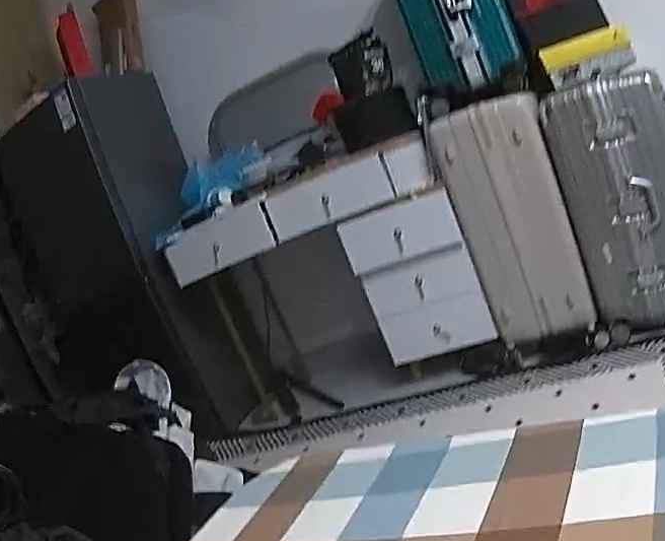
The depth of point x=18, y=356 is 2835 mm.
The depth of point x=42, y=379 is 2792 mm.
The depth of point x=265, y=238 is 2245 mm.
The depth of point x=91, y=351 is 2622 mm.
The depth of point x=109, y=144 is 2462 mm.
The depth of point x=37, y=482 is 827 mm.
